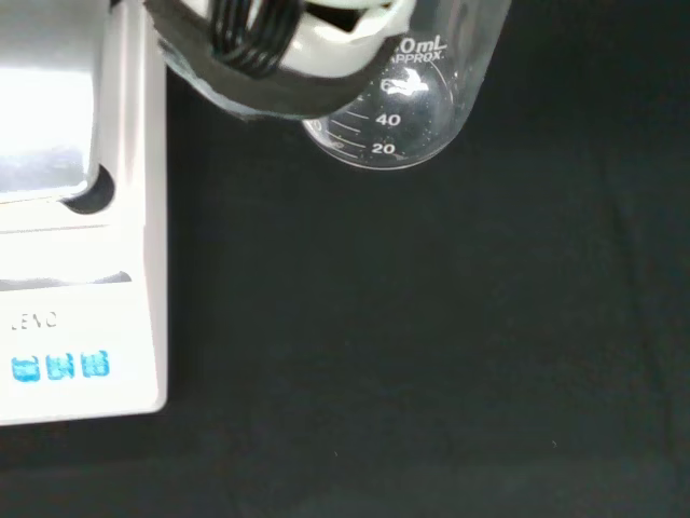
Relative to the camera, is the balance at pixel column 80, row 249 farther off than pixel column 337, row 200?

No.

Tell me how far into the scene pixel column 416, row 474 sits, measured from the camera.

34.5 centimeters.

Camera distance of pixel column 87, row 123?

32.4 centimeters.

